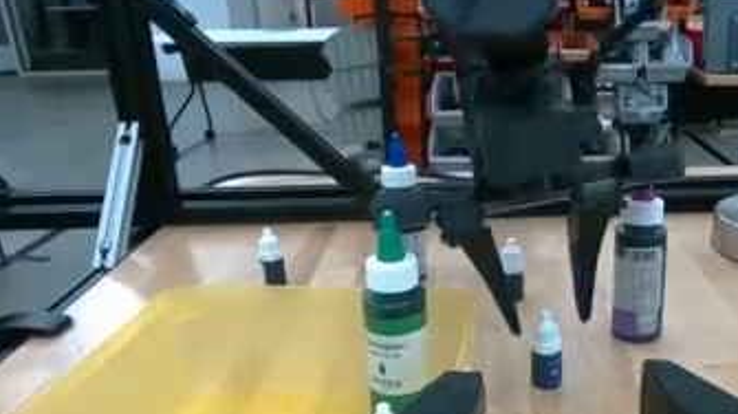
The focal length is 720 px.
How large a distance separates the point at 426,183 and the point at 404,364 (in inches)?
4.07

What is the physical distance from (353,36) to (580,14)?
0.94m

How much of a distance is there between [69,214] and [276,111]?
246 mm

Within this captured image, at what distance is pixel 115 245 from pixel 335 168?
8.48 inches

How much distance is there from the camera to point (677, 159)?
0.38 metres

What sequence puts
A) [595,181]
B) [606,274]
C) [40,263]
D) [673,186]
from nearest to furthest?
[595,181] → [606,274] → [673,186] → [40,263]

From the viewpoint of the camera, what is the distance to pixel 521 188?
15.01 inches

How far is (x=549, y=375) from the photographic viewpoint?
41.0 centimetres

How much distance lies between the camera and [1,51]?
5.39 metres

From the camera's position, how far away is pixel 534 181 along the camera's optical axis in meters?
0.38

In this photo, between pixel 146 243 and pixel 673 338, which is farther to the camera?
pixel 146 243

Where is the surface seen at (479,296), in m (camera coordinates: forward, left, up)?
(0.552, -0.087, -0.070)

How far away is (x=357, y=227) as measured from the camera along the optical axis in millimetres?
735

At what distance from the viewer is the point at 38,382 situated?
0.49 m

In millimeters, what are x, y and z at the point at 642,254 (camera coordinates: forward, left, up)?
(433, -174, -30)

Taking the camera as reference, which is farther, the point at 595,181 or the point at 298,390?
the point at 298,390

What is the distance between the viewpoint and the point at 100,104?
496.5cm

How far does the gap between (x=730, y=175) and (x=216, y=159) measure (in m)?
3.01

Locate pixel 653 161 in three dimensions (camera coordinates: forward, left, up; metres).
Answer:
(0.382, -0.159, 0.026)

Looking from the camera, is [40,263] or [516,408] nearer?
[516,408]

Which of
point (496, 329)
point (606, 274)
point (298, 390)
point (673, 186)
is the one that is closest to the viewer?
point (298, 390)

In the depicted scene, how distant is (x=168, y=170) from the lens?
0.77 metres

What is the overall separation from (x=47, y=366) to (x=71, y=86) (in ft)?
18.43
